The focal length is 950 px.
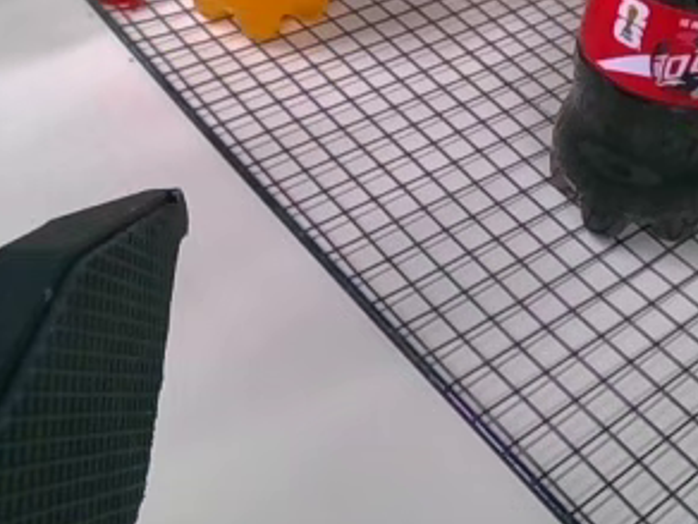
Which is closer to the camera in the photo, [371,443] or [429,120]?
[371,443]

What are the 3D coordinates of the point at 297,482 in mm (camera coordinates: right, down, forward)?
(-13, 59, 263)

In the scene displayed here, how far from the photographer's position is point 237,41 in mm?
393

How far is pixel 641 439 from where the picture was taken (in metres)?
0.279

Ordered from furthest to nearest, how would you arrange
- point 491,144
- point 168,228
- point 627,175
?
point 491,144, point 627,175, point 168,228

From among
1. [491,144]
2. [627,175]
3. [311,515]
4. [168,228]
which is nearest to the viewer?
[168,228]

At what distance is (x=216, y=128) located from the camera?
356 mm

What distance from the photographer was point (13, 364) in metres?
0.068

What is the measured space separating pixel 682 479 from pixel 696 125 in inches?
4.14

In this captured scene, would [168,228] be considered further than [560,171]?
No

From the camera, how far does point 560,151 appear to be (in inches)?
12.87

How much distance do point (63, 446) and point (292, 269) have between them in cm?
24.0

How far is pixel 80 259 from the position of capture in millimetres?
77

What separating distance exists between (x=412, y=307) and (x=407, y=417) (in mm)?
40

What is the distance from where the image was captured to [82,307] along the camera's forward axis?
7.6 centimetres

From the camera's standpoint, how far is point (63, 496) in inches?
2.87

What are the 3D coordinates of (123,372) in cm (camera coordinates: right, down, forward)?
(-1.9, 0.9, 8.4)

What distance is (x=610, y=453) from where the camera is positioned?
27.5 centimetres

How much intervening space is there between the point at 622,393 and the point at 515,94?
0.145 metres

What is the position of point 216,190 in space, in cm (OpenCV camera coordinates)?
(-4.6, -2.6, 33.4)

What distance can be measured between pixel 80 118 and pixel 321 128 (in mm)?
89

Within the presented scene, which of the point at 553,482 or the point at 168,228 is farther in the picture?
the point at 553,482

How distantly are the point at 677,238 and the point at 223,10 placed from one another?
0.203 metres
